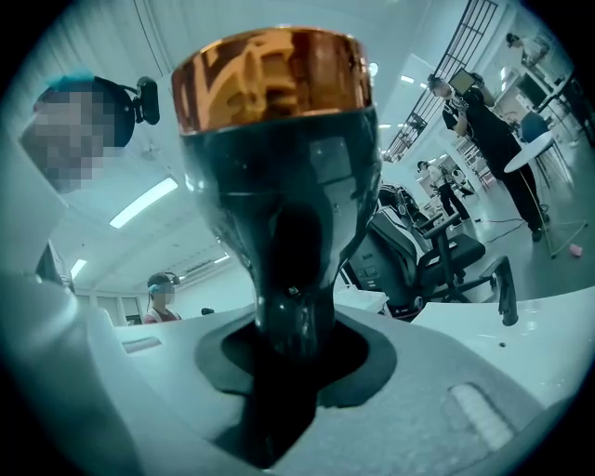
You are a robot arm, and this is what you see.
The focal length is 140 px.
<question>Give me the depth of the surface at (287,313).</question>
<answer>6.5 cm</answer>
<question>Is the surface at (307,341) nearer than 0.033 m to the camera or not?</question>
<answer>No</answer>
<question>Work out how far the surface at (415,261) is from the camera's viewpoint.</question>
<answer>73.1 cm</answer>
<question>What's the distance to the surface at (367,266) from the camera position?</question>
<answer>126.2 cm</answer>
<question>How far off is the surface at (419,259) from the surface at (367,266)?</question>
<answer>47.5 cm</answer>
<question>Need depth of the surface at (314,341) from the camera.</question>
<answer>6.5 cm</answer>
